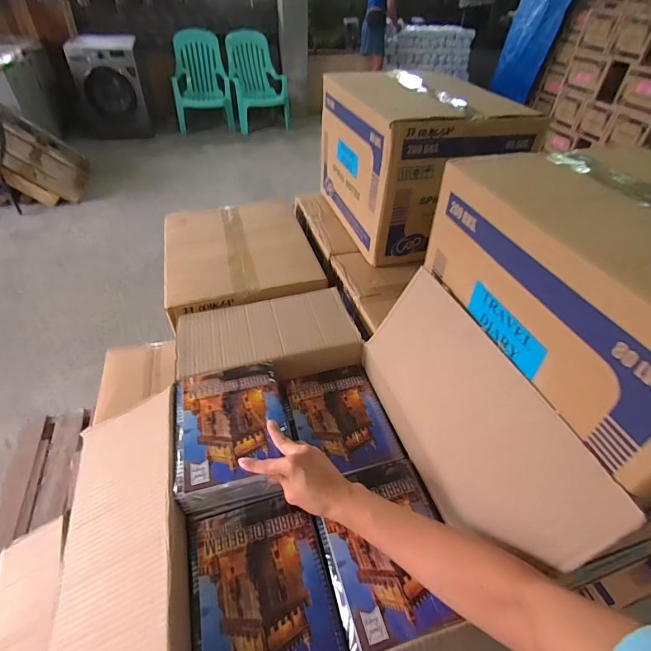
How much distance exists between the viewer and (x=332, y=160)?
103.2 cm

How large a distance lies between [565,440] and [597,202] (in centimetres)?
30.0

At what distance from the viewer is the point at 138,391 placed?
4.874 ft

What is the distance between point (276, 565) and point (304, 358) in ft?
1.05

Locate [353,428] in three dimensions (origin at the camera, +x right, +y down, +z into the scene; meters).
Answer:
(0.046, 0.172, 0.632)

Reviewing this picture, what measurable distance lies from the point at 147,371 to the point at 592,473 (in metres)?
1.50

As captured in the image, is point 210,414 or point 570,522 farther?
point 210,414

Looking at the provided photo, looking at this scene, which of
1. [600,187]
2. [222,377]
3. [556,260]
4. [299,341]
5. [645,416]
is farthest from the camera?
[299,341]

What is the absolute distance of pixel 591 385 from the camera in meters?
0.35

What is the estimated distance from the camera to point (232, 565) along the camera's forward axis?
47.7 cm

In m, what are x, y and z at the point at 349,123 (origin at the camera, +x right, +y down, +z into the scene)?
(0.054, -0.445, 0.839)

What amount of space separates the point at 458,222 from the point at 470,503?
363mm

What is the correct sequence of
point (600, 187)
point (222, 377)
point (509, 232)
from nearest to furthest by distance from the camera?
point (509, 232) → point (600, 187) → point (222, 377)

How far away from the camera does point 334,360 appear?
0.70m

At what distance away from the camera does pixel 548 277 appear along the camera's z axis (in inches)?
14.98

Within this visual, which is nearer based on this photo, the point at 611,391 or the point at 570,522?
the point at 611,391

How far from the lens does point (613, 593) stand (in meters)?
0.90

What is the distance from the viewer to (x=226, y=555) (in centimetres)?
48.6

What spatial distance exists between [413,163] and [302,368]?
0.44 m

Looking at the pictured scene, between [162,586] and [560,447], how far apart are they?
44.9cm

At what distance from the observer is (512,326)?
44.8 centimetres

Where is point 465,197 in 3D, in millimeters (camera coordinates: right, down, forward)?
(186, -171, 506)
